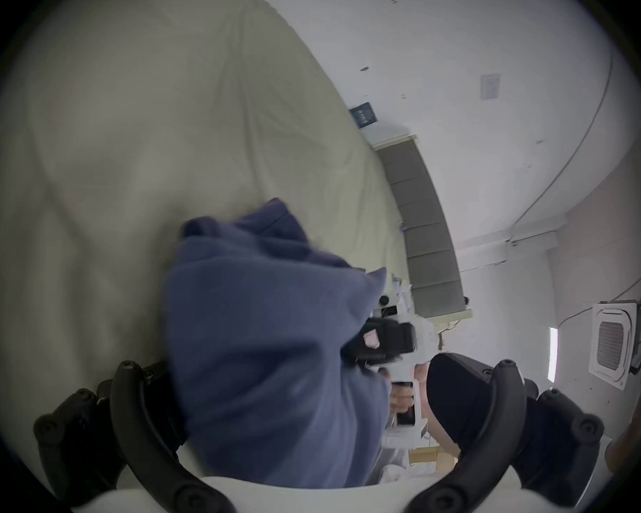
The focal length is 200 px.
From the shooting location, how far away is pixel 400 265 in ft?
2.885

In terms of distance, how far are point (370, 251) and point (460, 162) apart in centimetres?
171.4

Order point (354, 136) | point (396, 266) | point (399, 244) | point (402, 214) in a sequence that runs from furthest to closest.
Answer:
point (402, 214) → point (399, 244) → point (396, 266) → point (354, 136)

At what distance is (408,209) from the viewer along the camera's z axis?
1064 mm

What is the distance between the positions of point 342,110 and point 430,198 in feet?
2.327

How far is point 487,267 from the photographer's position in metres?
3.049

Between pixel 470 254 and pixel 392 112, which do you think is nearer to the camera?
pixel 392 112

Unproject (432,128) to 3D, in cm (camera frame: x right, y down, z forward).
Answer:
(79.7, -91.1, 110.7)

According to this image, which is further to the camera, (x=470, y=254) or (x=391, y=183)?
(x=470, y=254)

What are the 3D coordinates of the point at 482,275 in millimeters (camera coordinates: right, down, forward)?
(3136, 357, 3065)

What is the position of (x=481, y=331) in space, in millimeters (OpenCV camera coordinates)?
(3026, 1402, 2833)

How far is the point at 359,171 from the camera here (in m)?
0.556

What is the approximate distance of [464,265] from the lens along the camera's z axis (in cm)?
325.5

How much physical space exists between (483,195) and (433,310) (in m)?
2.111

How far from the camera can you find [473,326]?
2.923 m

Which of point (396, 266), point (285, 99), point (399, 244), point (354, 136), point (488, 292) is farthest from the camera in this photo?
point (488, 292)

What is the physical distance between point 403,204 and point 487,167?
138.2cm

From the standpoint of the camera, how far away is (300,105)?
0.265 meters

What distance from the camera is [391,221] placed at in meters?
0.884

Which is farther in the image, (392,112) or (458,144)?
(458,144)

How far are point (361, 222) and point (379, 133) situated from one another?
3.667ft

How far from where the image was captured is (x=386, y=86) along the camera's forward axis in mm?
822

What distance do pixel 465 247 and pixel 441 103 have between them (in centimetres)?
322.7
